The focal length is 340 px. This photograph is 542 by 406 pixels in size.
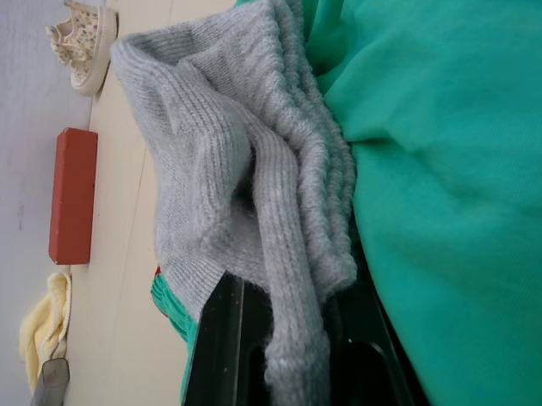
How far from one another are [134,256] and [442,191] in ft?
1.247

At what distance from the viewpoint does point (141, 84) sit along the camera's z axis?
0.280ft

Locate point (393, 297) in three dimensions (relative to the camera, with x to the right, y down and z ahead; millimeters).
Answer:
(22, 17, 61)

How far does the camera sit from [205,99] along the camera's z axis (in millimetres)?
73

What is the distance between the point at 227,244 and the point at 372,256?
0.028 metres

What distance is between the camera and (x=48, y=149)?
65.9 centimetres

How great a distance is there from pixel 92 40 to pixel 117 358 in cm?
47.2

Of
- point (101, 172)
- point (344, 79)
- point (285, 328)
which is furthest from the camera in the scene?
point (101, 172)

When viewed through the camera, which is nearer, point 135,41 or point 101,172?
point 135,41

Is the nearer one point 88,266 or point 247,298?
point 247,298

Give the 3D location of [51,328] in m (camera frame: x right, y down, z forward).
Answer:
(-0.457, 0.260, 0.696)

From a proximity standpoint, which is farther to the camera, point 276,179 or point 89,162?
point 89,162

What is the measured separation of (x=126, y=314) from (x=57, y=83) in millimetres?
485

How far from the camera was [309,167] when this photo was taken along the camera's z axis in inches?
2.78

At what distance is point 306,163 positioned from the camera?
0.072 meters

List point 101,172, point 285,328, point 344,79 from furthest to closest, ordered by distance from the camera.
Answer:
1. point 101,172
2. point 344,79
3. point 285,328

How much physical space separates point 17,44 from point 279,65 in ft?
2.338

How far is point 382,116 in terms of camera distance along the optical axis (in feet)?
0.227

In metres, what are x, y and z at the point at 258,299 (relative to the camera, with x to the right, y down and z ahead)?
(-0.002, 0.018, 0.062)

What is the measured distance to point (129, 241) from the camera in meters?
0.409

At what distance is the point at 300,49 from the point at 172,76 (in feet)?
0.120

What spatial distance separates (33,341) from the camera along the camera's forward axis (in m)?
0.710

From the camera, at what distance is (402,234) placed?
2.46 inches
